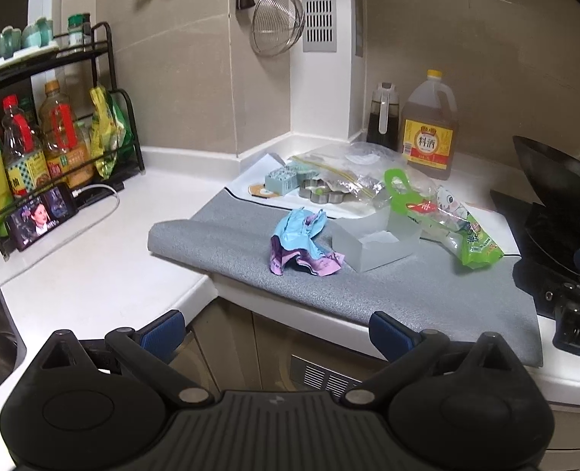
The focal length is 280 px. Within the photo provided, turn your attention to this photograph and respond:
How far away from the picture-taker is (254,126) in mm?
553

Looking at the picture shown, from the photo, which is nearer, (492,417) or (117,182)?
(492,417)

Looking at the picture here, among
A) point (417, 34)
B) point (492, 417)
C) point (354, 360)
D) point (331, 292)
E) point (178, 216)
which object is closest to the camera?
point (492, 417)

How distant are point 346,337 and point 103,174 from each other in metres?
0.615

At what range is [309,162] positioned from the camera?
48.3 cm

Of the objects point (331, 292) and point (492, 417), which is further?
point (331, 292)

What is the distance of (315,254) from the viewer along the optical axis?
292 mm

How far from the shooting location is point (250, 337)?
42.2 centimetres

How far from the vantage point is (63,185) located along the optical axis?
17.63 inches

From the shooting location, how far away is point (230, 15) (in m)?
0.381

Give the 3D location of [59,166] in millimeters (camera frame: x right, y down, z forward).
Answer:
(-489, -154, 441)

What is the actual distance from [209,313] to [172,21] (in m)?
0.566

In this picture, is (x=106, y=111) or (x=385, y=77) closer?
(x=106, y=111)

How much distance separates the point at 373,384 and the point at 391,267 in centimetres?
29.2

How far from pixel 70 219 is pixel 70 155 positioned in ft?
0.462

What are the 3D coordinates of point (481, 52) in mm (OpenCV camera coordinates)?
(497, -473, 482)

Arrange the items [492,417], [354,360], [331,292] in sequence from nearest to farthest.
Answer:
[492,417] < [331,292] < [354,360]

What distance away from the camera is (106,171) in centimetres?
55.0

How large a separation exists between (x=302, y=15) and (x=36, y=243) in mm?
718

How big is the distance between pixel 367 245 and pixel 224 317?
23.7cm

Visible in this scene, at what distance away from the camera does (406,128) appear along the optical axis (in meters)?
0.599

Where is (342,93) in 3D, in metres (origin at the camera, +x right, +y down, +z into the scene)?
(0.125, -0.333, 0.596)

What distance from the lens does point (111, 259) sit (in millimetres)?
358
